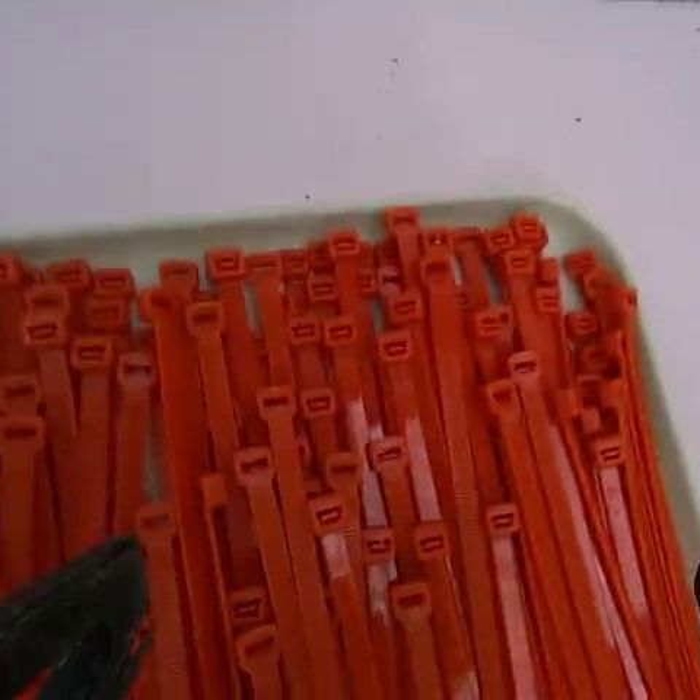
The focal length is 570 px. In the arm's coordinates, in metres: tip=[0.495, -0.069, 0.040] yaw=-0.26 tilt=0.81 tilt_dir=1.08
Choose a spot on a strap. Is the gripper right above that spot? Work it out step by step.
Strap: pixel (153, 518)
Spot straight below the gripper: (375, 557)
Gap right in the image ≈ -0.053 m
Gap up in the image ≈ 0.008 m
Image right, in the arm's axes = (cos(yaw), sin(yaw)) = (cos(-0.26), sin(-0.26)) = (0.966, -0.257)
Image up, in the arm's axes = (-sin(yaw), cos(yaw)) = (0.257, 0.966)
Move = gap right × image right + gap up × image up = -0.053 × (0.966, -0.257) + 0.008 × (0.257, 0.966) = (-0.049, 0.021) m
New position = tip + move = (0.495, -0.069) + (-0.049, 0.021) = (0.446, -0.048) m
Length of the move = √((-0.049)² + 0.021²) = 0.053 m
Lined up (within 0.02 m)? 0.053 ≥ 0.02, so no
